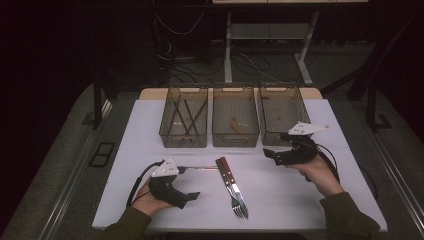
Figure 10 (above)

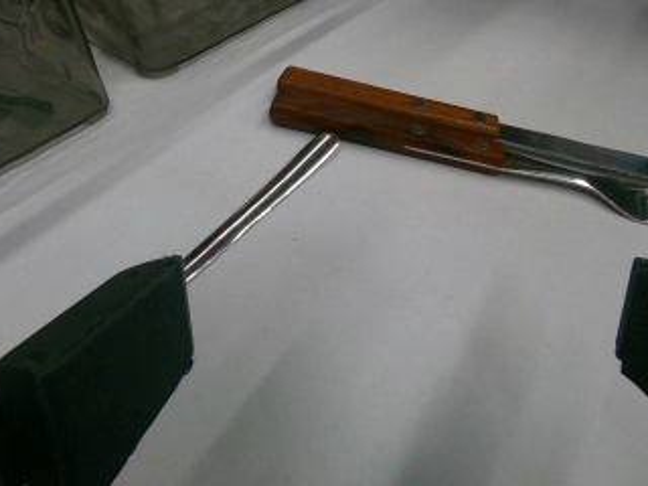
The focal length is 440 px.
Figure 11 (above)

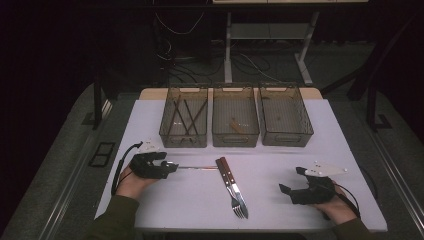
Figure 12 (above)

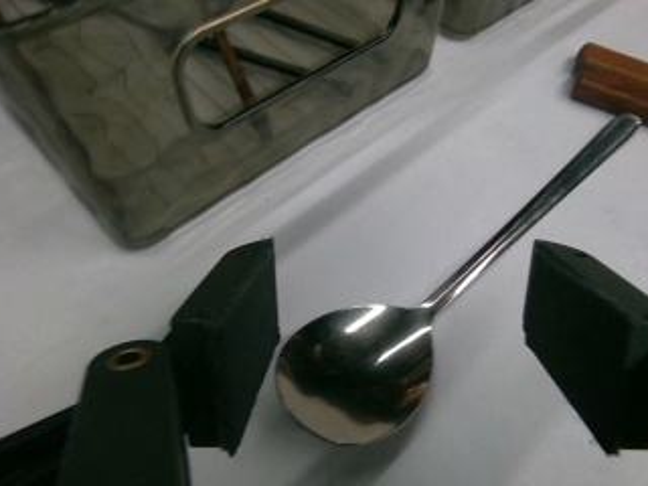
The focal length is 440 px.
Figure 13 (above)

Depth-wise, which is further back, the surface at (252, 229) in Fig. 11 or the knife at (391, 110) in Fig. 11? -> the knife at (391, 110) in Fig. 11
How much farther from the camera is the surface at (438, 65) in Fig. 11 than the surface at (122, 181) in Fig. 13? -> 4.1 inches
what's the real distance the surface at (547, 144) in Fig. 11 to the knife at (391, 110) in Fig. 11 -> approx. 2.7 inches
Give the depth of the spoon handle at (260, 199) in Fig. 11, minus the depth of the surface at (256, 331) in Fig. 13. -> 3.0 inches
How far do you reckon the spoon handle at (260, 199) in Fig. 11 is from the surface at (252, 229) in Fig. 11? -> approx. 0.6 inches
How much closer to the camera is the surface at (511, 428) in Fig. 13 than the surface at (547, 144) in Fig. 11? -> 2.6 inches
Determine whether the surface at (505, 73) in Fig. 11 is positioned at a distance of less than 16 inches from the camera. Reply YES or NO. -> YES
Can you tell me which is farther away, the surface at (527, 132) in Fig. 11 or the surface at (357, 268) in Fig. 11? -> the surface at (527, 132) in Fig. 11
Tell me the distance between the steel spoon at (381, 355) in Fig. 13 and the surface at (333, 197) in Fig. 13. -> approx. 2.9 inches
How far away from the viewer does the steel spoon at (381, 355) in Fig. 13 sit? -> approx. 3.7 inches
